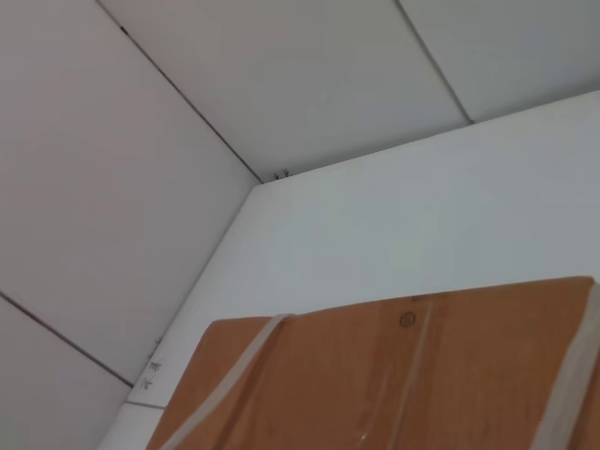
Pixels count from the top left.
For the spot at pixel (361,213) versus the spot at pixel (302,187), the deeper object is the spot at pixel (302,187).
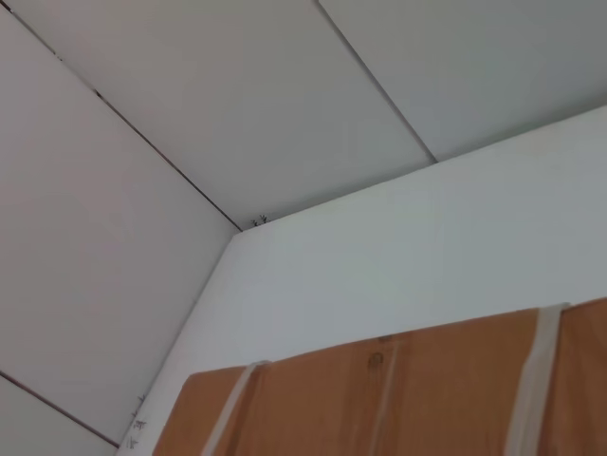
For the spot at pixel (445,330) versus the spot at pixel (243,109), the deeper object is the spot at pixel (243,109).
